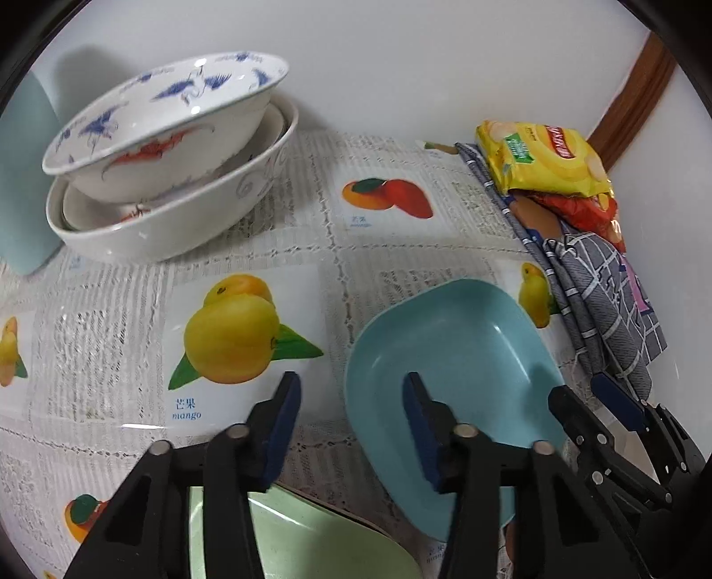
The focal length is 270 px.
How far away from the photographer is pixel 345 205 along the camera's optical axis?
8.03 inches

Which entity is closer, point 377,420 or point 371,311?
point 377,420

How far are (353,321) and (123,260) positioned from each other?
0.14m

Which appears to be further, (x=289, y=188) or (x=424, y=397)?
(x=289, y=188)

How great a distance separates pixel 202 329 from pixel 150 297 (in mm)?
50

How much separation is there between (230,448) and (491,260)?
0.747 feet

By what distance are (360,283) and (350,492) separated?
0.12m

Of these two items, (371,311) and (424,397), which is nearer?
(424,397)

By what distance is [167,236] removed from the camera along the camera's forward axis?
0.11 metres

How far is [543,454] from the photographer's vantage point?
0.06 meters

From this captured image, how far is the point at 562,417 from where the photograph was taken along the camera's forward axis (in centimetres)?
11.0

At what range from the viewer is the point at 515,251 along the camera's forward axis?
0.23 meters

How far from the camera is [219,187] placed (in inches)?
4.21

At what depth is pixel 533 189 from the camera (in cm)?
23.8

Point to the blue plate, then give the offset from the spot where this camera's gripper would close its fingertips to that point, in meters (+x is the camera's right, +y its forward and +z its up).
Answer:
(454,356), offset (0.065, 0.030, 0.005)

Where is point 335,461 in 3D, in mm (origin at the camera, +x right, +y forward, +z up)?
(-8, 127, -78)

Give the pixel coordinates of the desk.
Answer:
(111, 321)

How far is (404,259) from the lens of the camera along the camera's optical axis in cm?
19.0

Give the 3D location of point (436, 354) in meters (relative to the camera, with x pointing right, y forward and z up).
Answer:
(0.051, 0.158, -0.027)
